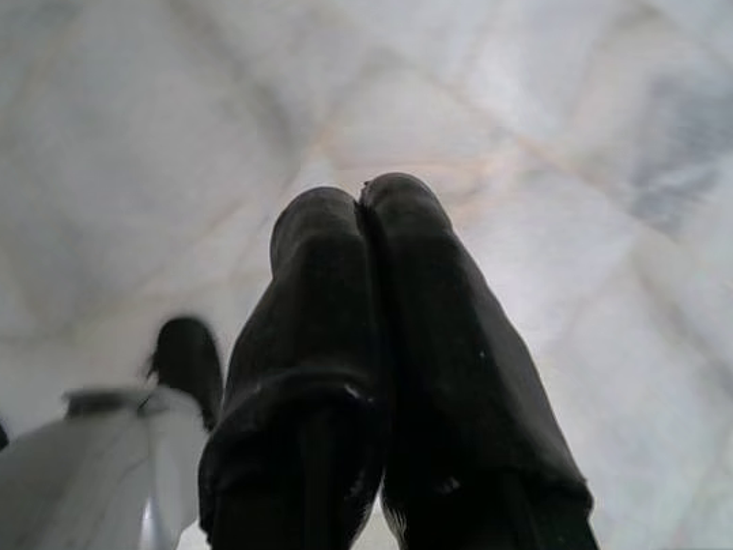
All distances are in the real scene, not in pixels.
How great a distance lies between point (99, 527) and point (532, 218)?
612mm

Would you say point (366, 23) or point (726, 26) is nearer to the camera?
point (366, 23)

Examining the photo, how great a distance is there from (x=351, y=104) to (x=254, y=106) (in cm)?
11.3

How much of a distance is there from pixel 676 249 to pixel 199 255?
612 mm

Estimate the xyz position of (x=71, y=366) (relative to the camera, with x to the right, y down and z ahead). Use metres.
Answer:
(-0.332, 0.103, 0.605)

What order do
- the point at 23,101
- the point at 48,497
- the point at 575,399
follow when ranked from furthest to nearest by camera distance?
the point at 575,399, the point at 23,101, the point at 48,497

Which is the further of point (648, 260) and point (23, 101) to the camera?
point (648, 260)

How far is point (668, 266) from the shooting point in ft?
2.42

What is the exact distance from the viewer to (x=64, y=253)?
0.60 metres

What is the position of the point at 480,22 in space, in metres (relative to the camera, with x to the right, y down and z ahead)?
(0.141, -0.312, 0.683)

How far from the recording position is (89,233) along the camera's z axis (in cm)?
60.3

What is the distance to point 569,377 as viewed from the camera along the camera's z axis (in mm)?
708

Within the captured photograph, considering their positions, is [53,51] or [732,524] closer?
[53,51]

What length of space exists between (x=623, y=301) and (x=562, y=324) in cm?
9.0

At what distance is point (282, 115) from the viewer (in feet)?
2.09

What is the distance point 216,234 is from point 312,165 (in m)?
0.14

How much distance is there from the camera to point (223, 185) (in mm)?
628

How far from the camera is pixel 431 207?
94mm

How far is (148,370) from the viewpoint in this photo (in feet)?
2.04

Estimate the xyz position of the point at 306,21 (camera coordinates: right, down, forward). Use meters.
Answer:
(-0.070, -0.297, 0.639)

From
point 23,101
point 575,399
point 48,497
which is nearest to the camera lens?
point 48,497

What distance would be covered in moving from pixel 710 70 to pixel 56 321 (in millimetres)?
921

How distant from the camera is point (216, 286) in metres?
0.63
